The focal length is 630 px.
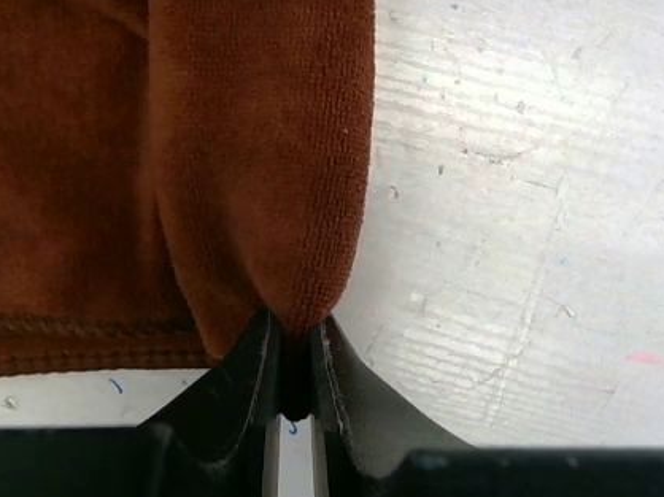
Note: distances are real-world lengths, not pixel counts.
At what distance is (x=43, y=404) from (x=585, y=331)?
0.155 metres

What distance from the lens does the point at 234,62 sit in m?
0.141

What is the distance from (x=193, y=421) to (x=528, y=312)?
0.120 m

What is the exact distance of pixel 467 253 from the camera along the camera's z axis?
17.4 cm

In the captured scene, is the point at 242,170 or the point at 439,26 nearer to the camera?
the point at 242,170

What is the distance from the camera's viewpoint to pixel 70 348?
0.167m

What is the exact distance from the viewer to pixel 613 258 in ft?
0.576

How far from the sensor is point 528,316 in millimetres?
177

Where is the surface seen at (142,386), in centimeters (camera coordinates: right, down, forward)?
(-5.4, 3.9, 17.5)

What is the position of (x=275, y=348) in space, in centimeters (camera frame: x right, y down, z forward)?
(-1.1, 1.9, 12.1)

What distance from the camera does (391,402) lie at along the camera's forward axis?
0.300 ft

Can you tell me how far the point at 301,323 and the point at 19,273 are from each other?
0.265ft

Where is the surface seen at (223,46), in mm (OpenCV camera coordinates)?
(-25, -46, 141)

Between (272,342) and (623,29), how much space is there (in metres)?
0.125

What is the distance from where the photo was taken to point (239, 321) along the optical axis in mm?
149

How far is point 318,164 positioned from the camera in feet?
0.455

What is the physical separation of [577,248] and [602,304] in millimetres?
18

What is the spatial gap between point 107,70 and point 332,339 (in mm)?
93

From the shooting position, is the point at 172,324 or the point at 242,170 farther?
the point at 172,324

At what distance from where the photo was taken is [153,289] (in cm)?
16.4
